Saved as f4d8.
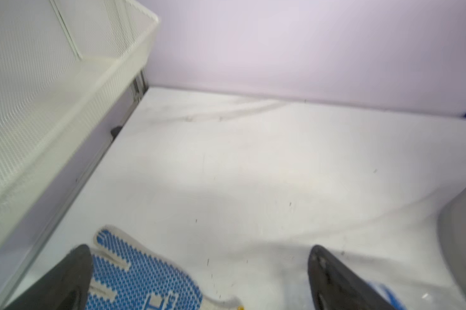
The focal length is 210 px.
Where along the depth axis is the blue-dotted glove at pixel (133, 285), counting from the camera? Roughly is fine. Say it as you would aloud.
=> Two hundred thirty-two millimetres
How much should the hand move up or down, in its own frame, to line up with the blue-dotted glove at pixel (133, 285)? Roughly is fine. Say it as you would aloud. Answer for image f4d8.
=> Down by one hundred fifty-one millimetres
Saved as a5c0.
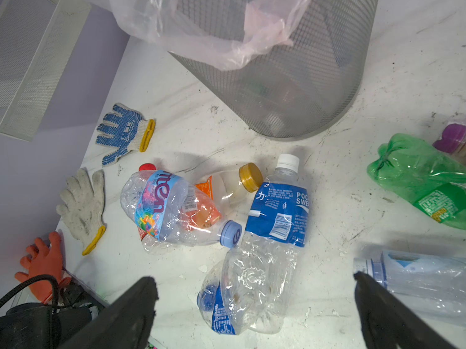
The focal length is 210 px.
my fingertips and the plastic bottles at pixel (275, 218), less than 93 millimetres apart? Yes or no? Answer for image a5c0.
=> No
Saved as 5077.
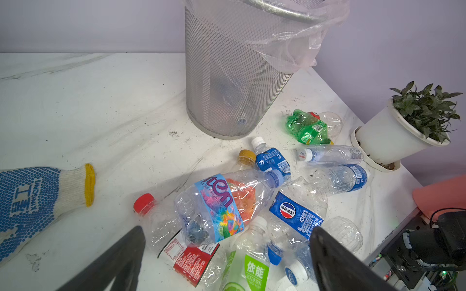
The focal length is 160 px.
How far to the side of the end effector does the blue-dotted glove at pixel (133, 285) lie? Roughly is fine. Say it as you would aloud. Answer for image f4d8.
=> Left by seventy-two millimetres
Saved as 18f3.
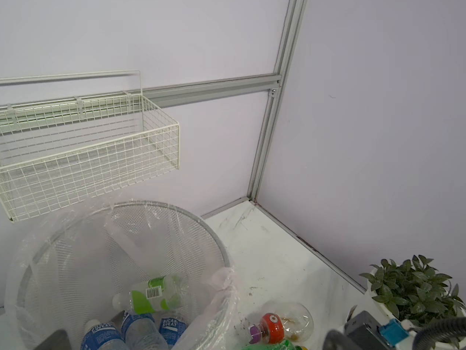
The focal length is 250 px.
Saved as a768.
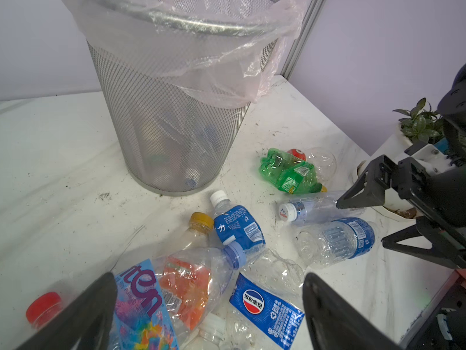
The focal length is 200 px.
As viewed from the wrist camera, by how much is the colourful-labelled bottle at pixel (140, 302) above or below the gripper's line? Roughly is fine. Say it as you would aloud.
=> Down by one hundred thirteen millimetres
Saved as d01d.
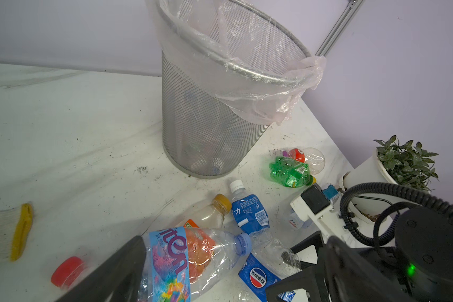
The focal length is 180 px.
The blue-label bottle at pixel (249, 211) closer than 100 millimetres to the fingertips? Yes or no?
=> No
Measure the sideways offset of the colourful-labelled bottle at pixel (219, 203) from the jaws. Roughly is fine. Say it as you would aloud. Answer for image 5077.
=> Left by twelve millimetres
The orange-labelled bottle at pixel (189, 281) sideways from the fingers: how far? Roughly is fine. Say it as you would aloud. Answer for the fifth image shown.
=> Left by twenty-seven millimetres
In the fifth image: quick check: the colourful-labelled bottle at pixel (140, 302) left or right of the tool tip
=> Left
